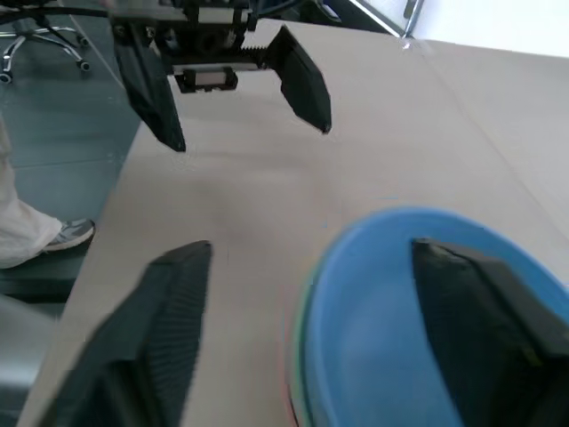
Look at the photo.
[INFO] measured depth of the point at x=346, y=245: 14.6 centimetres
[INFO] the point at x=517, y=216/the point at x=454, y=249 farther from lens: The point at x=517, y=216
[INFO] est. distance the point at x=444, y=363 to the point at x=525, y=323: 2.7 centimetres
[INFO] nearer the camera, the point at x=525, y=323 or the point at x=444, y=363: The point at x=525, y=323
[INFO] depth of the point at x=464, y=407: 7.3 centimetres
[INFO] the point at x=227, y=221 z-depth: 24.7 centimetres
